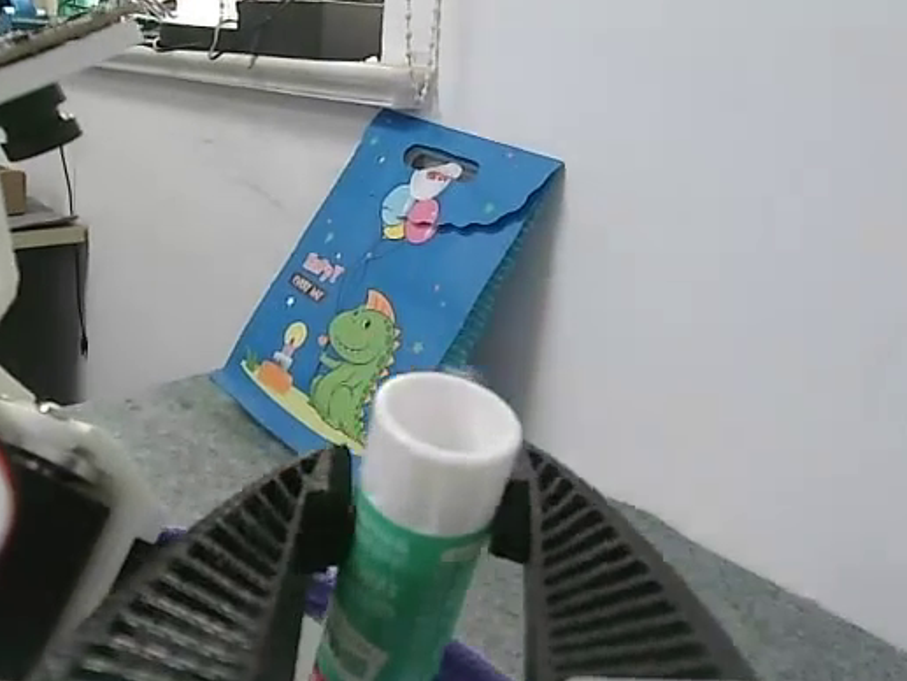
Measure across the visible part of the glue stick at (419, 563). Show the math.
True size ≈ 1.8 cm
Endpoints: (353, 542), (471, 581)
Size in the image = √((471 - 353)² + (581 - 542)²) = 124 px
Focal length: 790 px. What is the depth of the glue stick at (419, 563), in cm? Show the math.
Depth = focal length × true size / size in the image = 790 × 1.8 / 124 = 11.5 cm
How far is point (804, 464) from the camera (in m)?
0.45
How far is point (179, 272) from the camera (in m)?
0.94
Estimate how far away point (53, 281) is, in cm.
113.8
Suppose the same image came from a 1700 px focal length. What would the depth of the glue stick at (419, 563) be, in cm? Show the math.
Depth = focal length × true size / size in the image = 1700 × 1.8 / 124 = 24.7 cm
